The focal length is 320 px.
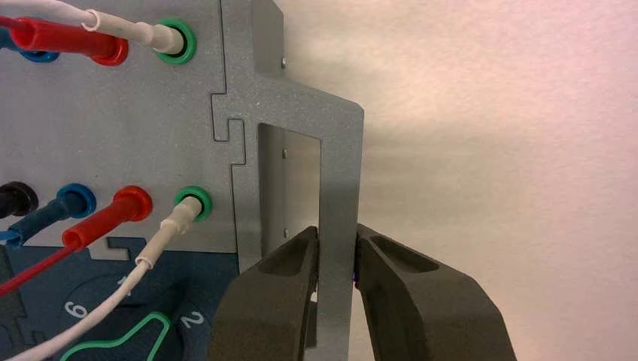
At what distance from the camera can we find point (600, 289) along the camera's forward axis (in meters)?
0.223

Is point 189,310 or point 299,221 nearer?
point 189,310

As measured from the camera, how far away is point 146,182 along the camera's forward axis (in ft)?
0.411

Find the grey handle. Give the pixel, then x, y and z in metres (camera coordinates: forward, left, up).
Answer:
(338, 188), at (0.101, -0.007, -0.002)

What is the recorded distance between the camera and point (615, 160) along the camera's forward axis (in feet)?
0.642

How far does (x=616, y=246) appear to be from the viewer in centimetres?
21.3

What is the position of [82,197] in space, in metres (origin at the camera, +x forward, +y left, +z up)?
(0.128, 0.094, -0.006)

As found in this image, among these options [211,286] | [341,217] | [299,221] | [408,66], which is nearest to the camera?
[341,217]

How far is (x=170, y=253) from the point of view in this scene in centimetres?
13.3

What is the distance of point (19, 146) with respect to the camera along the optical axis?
0.126 metres

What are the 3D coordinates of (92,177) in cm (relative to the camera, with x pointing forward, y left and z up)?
(12.7, 9.0, 0.2)

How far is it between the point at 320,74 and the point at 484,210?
0.139 m

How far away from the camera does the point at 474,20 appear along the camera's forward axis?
0.176 m

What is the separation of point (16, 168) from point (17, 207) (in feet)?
0.052

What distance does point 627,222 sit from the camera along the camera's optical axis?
0.208 meters

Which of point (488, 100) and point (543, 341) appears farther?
point (543, 341)

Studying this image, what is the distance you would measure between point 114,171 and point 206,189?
3.8cm

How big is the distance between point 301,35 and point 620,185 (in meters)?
0.219
